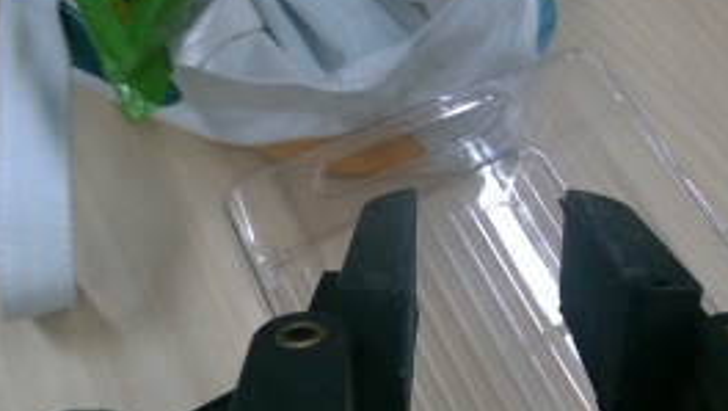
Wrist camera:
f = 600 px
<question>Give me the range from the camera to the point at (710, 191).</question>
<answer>roughly 291 millimeters</answer>
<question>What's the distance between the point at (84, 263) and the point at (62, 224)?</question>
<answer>roughly 56 millimeters</answer>
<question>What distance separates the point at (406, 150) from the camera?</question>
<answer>roughly 280 millimeters</answer>
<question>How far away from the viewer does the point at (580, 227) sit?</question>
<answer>roughly 89 millimeters</answer>
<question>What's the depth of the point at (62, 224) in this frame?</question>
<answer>roughly 229 millimeters</answer>
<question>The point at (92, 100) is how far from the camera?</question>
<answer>roughly 316 millimeters</answer>
